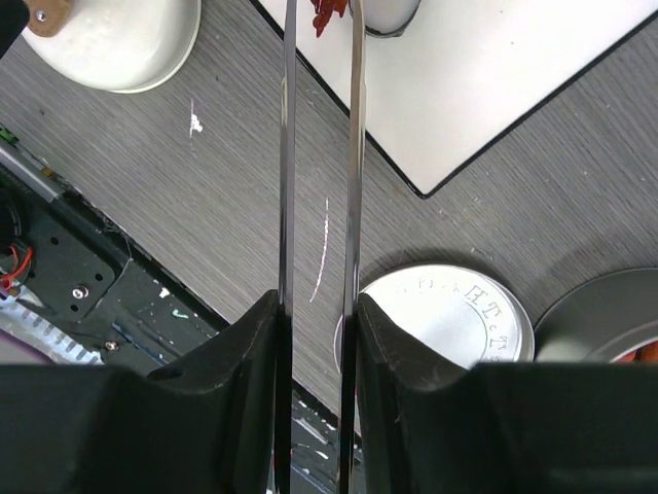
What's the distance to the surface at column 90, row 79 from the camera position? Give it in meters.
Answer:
0.232 meters
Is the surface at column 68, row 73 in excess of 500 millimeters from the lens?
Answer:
no
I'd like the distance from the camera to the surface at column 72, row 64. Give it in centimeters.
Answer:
22.9 centimeters
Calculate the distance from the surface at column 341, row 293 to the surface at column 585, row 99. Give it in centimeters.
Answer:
18.9 centimeters
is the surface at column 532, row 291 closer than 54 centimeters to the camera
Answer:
yes
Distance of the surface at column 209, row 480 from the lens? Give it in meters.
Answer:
0.061 meters
